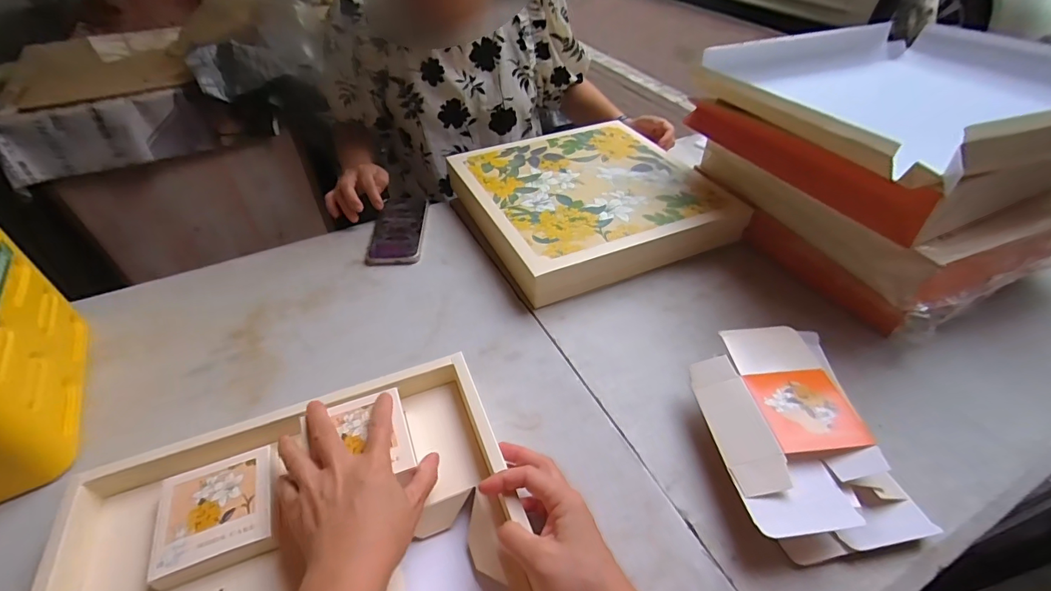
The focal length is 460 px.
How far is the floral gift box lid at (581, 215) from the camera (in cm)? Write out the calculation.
Edges: (512, 280), (745, 203)
True size parallel to the image plane ≈ 39.8 cm
Size in pixels = √((745 - 512)² + (280 - 203)²) = 245 px
Distance from the camera = focal length · true size / size in pixels = 460 · 39.8 / 245 = 74.7 cm
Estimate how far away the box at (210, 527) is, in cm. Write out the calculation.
Edges: (270, 446), (149, 586)
True size parallel to the image plane ≈ 15.4 cm
Size in pixels = √((270 - 149)² + (586 - 446)²) = 185 px
Distance from the camera = focal length · true size / size in pixels = 460 · 15.4 / 185 = 38.3 cm
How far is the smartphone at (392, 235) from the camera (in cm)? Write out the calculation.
Edges: (398, 197), (398, 264)
True size parallel to the image plane ≈ 10.7 cm
Size in pixels = 264 - 197 = 67 px
Distance from the camera = focal length · true size / size in pixels = 460 · 10.7 / 67 = 73.5 cm
